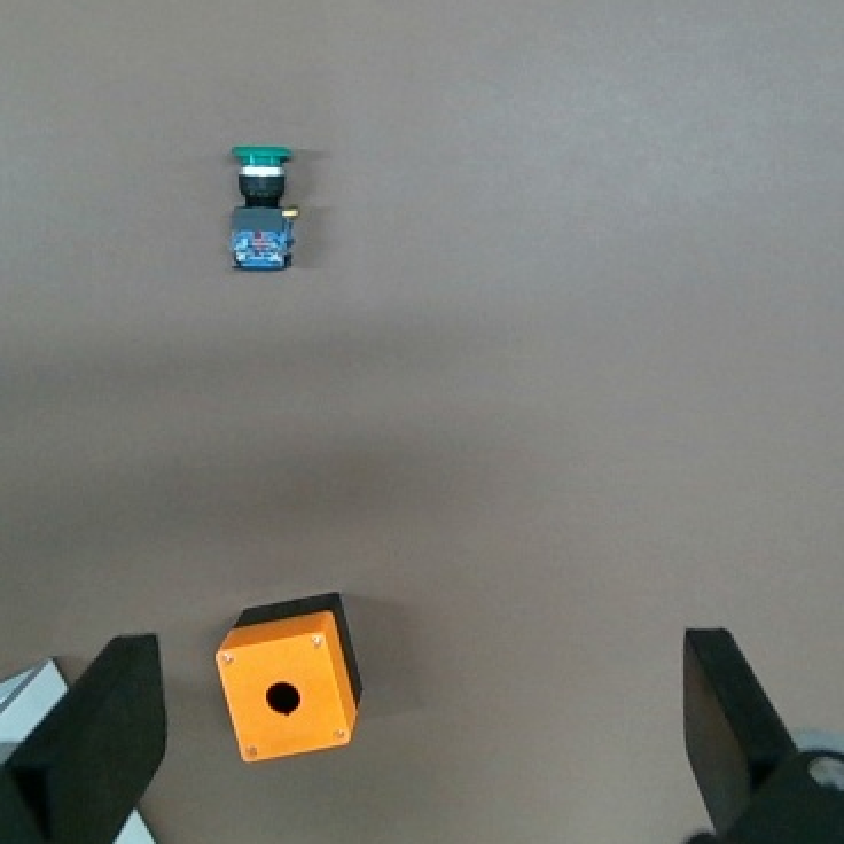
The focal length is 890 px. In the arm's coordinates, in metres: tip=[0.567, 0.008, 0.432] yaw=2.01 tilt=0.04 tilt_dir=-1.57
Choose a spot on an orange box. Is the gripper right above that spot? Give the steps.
Orange box: at (285, 659)
Spot straight below the gripper: (482, 347)
Gap right in the image ≈ -0.126 m
Gap up in the image ≈ -0.193 m
Image right, in the arm's axes = (cos(yaw), sin(yaw)) = (cos(2.01), sin(2.01)) = (-0.425, 0.905)
Image up, in the arm's axes = (-sin(yaw), cos(yaw)) = (-0.905, -0.425)
Move = gap right * image right + gap up * image up = -0.126 * (-0.425, 0.905) + (-0.193) * (-0.905, -0.425) = (0.228, -0.032) m
Target = tip + move = (0.567, 0.008) + (0.228, -0.032) = (0.795, -0.024) m
Distance to move = sqrt(0.228^2 + (-0.032)^2) = 0.230 m
Lined up (within 0.02 m)? 0.230 >= 0.02, so no
